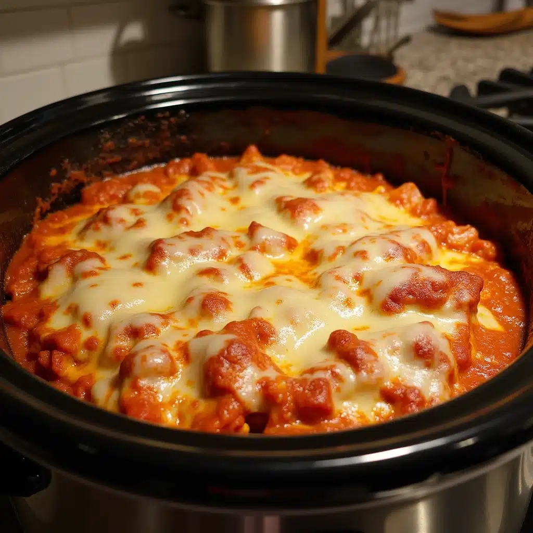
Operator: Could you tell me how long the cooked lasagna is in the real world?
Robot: It's 26.0 cm long.
